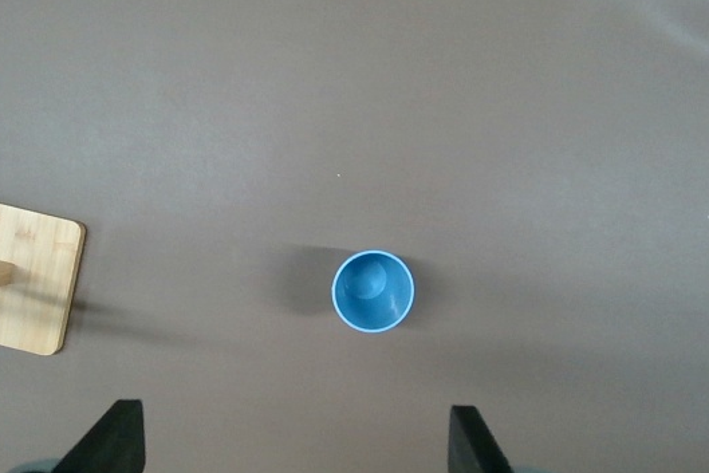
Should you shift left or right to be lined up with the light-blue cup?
right
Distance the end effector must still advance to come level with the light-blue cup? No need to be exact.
~432 millimetres
